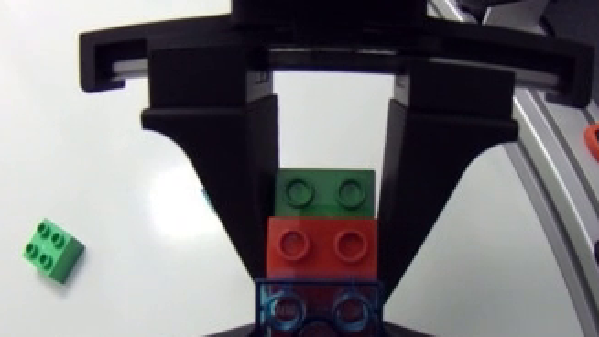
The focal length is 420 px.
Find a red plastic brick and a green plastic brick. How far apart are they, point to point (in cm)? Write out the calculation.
Red plastic brick: at (319, 246), depth ≈ 11.5 cm
Green plastic brick: at (54, 250), depth ≈ 23.2 cm
Offset in the image plane ≈ 17.0 cm
Depth offset = 23.2 − 11.5 = 11.7 cm
Distance = √(offset in the image plane² + depth offset²) = √(17.0² + 11.7²) = 20.6 cm
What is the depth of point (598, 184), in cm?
22.7
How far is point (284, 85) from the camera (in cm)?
30.6
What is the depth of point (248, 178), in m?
0.114
